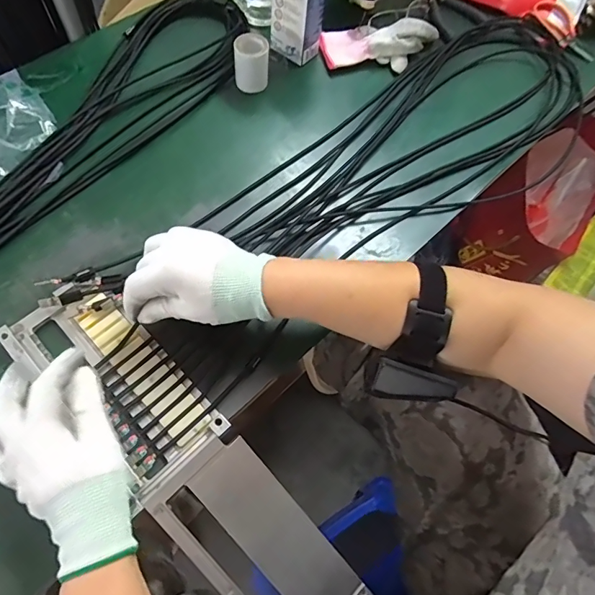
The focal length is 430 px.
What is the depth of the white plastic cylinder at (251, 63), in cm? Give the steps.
Endpoints: (251, 31), (251, 94)
Actual size ≈ 7.7 cm
Size in pixels = 94 − 31 = 63 px
Distance from the camera = focal length × actual size / size in pixels = 430 × 7.7 / 63 = 52.6 cm
